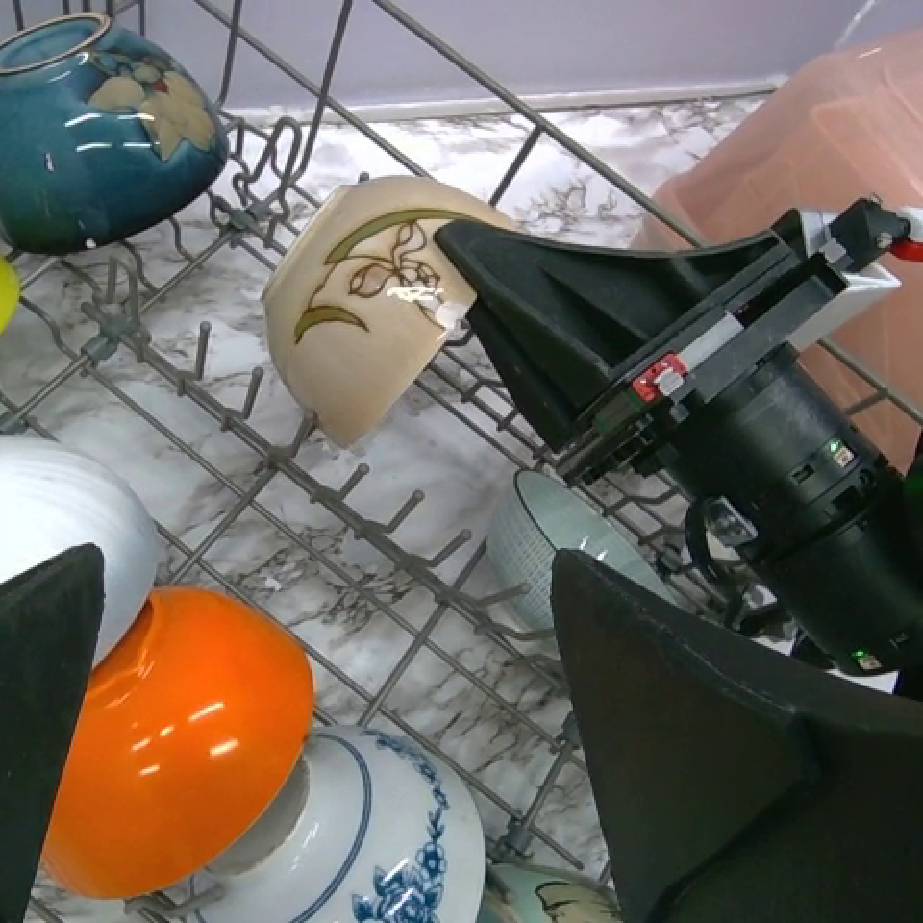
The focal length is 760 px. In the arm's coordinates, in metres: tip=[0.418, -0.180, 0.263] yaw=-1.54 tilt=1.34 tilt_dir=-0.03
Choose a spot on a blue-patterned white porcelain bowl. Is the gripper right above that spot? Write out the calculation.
Blue-patterned white porcelain bowl: at (364, 847)
Spot straight below the gripper: (244, 681)
Offset right in the image ≈ 0.040 m
Offset up in the image ≈ -0.050 m
Image right, in the arm's axes = (cos(yaw), sin(yaw)) = (cos(-1.54), sin(-1.54)) = (0.031, -1.000)
Image up, in the arm's axes = (-sin(yaw), cos(yaw)) = (1.000, 0.031)
Move = offset right · image right + offset up · image up = 0.040 · (0.031, -1.000) + (-0.050) · (1.000, 0.031) = (-0.049, -0.042) m
Goal = tip + move = (0.418, -0.180) + (-0.049, -0.042) = (0.369, -0.222) m
Length of the move = √((-0.049)² + (-0.042)²) = 0.065 m
Lined up (within 0.02 m)? 0.065 ≥ 0.02, so no
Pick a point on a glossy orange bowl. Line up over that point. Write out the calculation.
Glossy orange bowl: at (191, 739)
Spot straight below the gripper: (244, 681)
Offset right in the image ≈ -0.017 m
Offset up in the image ≈ -0.019 m
Image right, in the arm's axes = (cos(yaw), sin(yaw)) = (cos(-1.54), sin(-1.54)) = (0.031, -1.000)
Image up, in the arm's axes = (-sin(yaw), cos(yaw)) = (1.000, 0.031)
Move = offset right · image right + offset up · image up = -0.017 · (0.031, -1.000) + (-0.019) · (1.000, 0.031) = (-0.020, 0.016) m
Goal = tip + move = (0.418, -0.180) + (-0.020, 0.016) = (0.398, -0.164) m
Length of the move = √((-0.020)² + 0.016²) = 0.026 m
Lined up before moving (within 0.02 m)? 0.026 ≥ 0.02, so no
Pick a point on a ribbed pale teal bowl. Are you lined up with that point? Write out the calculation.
Ribbed pale teal bowl: at (523, 545)
Spot straight below the gripper: (244, 681)
Offset right in the image ≈ 0.119 m
Offset up in the image ≈ 0.067 m
Image right, in the arm's axes = (cos(yaw), sin(yaw)) = (cos(-1.54), sin(-1.54)) = (0.031, -1.000)
Image up, in the arm's axes = (-sin(yaw), cos(yaw)) = (1.000, 0.031)
Move = offset right · image right + offset up · image up = 0.119 · (0.031, -1.000) + 0.067 · (1.000, 0.031) = (0.071, -0.117) m
Goal = tip + move = (0.418, -0.180) + (0.071, -0.117) = (0.489, -0.297) m
Length of the move = √(0.071² + (-0.117)²) = 0.137 m
Lined up (within 0.02 m)? 0.137 ≥ 0.02, so no
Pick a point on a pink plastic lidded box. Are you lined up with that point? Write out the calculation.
Pink plastic lidded box: at (873, 174)
Spot straight below the gripper: (244, 681)
Offset right in the image ≈ 0.256 m
Offset up in the image ≈ 0.219 m
Image right, in the arm's axes = (cos(yaw), sin(yaw)) = (cos(-1.54), sin(-1.54)) = (0.031, -1.000)
Image up, in the arm's axes = (-sin(yaw), cos(yaw)) = (1.000, 0.031)
Move = offset right · image right + offset up · image up = 0.256 · (0.031, -1.000) + 0.219 · (1.000, 0.031) = (0.227, -0.249) m
Goal = tip + move = (0.418, -0.180) + (0.227, -0.249) = (0.645, -0.429) m
Length of the move = √(0.227² + (-0.249)²) = 0.337 m
Lined up (within 0.02 m)? 0.337 ≥ 0.02, so no
